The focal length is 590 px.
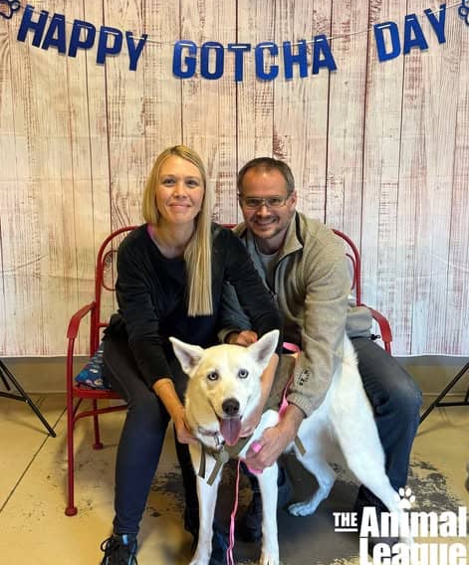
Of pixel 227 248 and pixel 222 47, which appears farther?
pixel 222 47

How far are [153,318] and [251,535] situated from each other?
0.81m

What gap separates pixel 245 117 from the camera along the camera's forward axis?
2684 millimetres

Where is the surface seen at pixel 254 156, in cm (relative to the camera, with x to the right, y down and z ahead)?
(9, -58, 272)

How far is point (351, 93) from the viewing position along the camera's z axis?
2.66 metres

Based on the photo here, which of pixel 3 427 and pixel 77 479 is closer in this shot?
pixel 77 479

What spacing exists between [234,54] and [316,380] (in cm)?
157

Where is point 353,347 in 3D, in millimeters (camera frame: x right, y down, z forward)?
(431, 236, 2113)

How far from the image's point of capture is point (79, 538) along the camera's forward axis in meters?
1.99

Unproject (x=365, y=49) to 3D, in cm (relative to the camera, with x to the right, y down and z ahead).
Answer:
(58, -104, 263)

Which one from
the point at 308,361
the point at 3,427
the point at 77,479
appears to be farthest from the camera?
the point at 3,427

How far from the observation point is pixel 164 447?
8.84 feet

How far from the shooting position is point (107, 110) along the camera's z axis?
2662mm

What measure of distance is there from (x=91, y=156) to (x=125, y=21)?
24.0 inches

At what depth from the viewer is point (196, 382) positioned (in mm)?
1628

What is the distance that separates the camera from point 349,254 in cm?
278

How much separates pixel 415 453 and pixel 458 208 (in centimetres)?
114

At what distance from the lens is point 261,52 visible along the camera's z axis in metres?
2.61

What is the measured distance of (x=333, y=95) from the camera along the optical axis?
266cm

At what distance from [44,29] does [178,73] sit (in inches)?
24.2

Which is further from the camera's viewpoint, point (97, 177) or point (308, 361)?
point (97, 177)

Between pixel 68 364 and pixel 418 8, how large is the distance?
83.5 inches

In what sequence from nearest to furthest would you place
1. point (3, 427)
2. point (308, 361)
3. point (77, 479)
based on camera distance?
1. point (308, 361)
2. point (77, 479)
3. point (3, 427)
